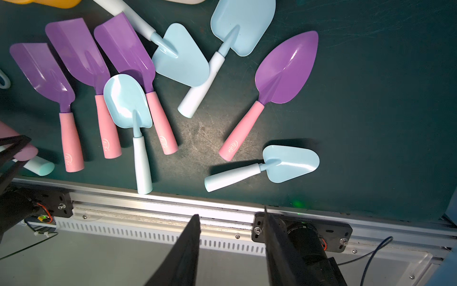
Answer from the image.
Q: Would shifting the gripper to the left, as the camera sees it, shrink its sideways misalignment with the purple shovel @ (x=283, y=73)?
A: No.
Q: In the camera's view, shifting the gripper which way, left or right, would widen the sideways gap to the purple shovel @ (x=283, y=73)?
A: Left.
